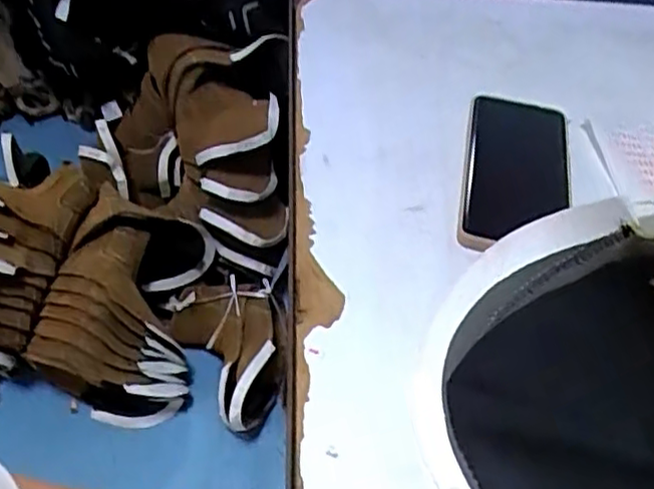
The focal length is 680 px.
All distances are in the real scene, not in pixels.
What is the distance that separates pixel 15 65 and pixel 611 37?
1.366 metres

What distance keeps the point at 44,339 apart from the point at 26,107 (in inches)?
30.52

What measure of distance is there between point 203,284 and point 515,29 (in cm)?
84.2

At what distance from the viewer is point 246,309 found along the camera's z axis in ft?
3.978

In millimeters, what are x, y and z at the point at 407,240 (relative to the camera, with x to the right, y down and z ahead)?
(54, -2, 456)

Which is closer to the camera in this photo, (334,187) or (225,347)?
(334,187)

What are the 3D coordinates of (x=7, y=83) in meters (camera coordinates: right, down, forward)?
(-0.749, -0.377, 1.593)

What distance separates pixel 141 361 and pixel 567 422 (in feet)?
3.021

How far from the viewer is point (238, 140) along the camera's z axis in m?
1.133

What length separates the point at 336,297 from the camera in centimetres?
43.1

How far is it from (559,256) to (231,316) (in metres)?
0.926

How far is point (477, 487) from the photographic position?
33.8 cm

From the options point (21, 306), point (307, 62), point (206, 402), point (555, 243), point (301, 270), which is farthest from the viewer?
point (206, 402)

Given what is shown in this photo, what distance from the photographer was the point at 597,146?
54.4 centimetres

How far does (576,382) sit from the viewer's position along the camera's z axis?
33.1 centimetres

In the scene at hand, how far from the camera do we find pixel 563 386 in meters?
0.334

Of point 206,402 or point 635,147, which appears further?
point 206,402

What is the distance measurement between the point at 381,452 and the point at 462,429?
4.4cm

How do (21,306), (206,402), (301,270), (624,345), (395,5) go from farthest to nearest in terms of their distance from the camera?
(206,402) > (21,306) > (395,5) > (301,270) > (624,345)

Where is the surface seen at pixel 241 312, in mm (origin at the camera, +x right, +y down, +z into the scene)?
(-155, 123, 1232)

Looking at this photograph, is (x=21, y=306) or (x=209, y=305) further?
(x=209, y=305)

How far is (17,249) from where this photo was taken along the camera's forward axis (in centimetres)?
106.4

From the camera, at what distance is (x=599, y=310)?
1.090ft
